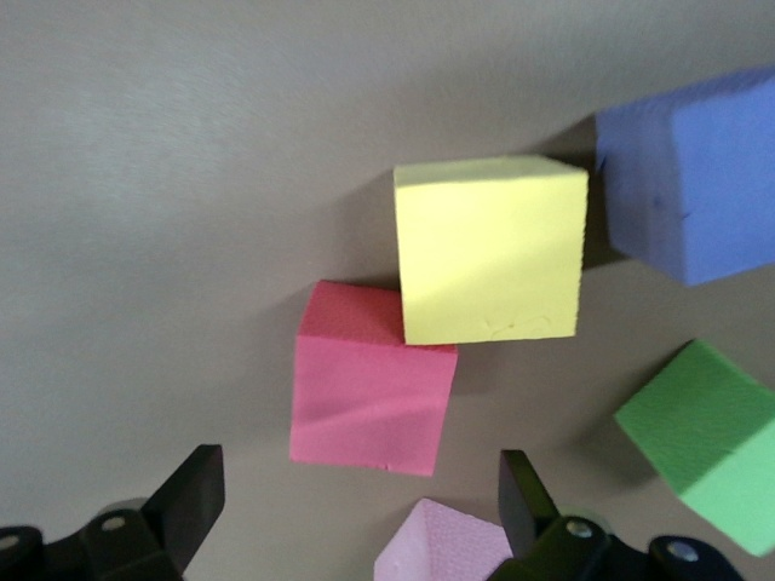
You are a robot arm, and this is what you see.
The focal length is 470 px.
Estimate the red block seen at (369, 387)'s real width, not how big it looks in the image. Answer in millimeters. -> 59 millimeters
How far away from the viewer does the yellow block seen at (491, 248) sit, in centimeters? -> 15.9 centimeters
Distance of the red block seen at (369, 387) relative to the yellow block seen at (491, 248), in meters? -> 0.068 meters
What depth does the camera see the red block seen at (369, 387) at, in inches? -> 7.0 inches
